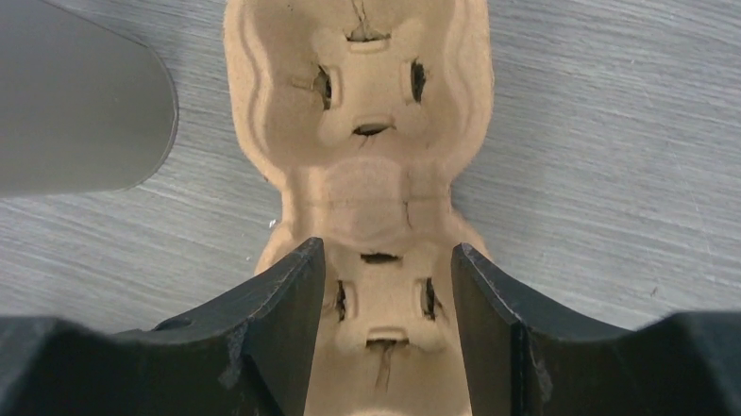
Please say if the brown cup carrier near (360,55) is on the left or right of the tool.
Left
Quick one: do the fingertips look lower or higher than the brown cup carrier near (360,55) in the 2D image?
Lower
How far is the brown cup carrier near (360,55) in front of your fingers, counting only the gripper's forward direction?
10.5 cm
